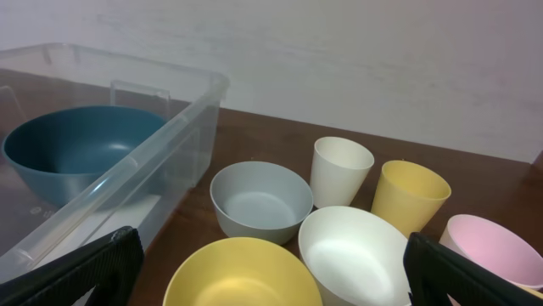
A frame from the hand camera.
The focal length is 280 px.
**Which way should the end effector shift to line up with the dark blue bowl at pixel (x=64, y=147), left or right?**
Pretty sure it's left.

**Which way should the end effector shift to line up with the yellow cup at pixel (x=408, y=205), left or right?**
Pretty sure it's right.

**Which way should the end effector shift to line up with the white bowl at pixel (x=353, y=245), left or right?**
Pretty sure it's right.

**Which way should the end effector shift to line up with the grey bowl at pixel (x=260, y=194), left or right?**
Pretty sure it's left.

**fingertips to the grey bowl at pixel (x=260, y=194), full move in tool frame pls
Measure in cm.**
In the end effector's own frame, reaching the grey bowl at pixel (x=260, y=194) takes a move of 1.3 centimetres to the left, 14.0 centimetres down and 25.0 centimetres forward.

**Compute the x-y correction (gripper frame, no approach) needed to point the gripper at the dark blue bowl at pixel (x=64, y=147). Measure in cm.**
You'd move 26.4 centimetres to the left and 6.9 centimetres down.

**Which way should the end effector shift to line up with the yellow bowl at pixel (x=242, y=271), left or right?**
Pretty sure it's left.

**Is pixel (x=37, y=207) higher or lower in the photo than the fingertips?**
Pixel (x=37, y=207) is higher in the photo.

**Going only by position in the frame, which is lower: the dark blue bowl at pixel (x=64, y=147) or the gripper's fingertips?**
The gripper's fingertips are lower in the frame.

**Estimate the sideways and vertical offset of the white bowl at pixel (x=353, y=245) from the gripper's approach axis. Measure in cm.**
Aligning the claw with the white bowl at pixel (x=353, y=245) in the gripper frame takes 9.7 centimetres to the right and 16.0 centimetres down.

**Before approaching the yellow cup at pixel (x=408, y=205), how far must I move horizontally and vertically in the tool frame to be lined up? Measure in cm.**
The alignment correction needed for the yellow cup at pixel (x=408, y=205) in the gripper's frame is 15.1 centimetres to the right and 10.6 centimetres down.

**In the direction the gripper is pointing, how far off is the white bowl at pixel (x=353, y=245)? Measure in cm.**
I'd say 17.4 centimetres.

